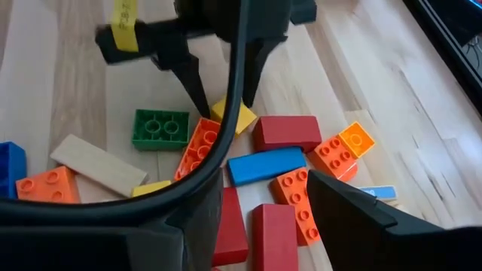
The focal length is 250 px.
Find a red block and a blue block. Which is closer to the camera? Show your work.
Red block: pixel (275, 248), depth: about 18.7 cm
Blue block: pixel (253, 168), depth: about 22.7 cm
Compare the depths: 18.7 < 22.7
Closer to the camera: red block
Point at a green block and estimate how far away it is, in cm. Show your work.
Location: (161, 126)
Endpoints: (133, 129), (188, 132)
Span in the image = sqrt((188 - 133)^2 + (132 - 129)^2) = 55 px
Actual span: about 4.7 cm
Depth = focal length * actual span / span in the image = 250 * 4.7 / 55 = 21.4 cm
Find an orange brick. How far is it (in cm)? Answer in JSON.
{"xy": [50, 187], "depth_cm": 18.1}
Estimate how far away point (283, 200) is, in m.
0.223
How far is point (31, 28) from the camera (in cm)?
25.7
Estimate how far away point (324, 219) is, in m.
0.087
